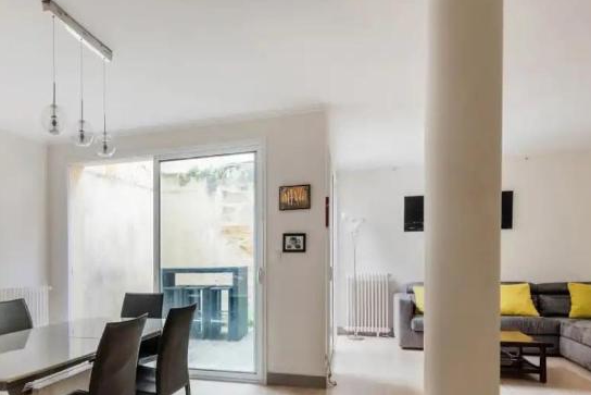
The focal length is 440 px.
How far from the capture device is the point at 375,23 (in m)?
2.98

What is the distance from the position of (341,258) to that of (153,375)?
508cm

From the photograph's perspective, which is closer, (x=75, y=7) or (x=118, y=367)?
(x=118, y=367)

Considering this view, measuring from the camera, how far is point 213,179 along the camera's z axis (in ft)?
15.1

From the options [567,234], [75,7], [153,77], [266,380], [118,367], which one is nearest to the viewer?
[118,367]

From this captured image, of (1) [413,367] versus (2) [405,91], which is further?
(1) [413,367]

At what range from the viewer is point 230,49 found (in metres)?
3.11

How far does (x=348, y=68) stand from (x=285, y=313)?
2.18 metres

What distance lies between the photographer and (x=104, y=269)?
16.8ft

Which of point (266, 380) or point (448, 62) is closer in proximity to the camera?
point (448, 62)

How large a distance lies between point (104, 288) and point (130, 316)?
2.12 m

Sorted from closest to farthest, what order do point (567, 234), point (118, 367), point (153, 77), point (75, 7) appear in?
point (118, 367)
point (75, 7)
point (153, 77)
point (567, 234)

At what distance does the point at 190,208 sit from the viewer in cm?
458

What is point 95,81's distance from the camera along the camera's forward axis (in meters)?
3.38

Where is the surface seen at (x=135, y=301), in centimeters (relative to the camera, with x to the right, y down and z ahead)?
(-132, 85, 335)

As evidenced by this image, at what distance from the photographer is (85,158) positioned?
4.86 m

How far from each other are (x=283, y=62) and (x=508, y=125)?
10.6 ft

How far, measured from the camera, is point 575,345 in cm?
536

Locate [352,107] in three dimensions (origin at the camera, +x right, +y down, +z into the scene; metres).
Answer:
(0.47, -0.81, 4.51)

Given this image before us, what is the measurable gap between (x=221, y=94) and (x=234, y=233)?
1.39 m

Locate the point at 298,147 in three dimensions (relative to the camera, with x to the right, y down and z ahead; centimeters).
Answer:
(-2, -45, 440)

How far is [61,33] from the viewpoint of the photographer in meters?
2.68

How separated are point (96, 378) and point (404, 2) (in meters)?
2.56
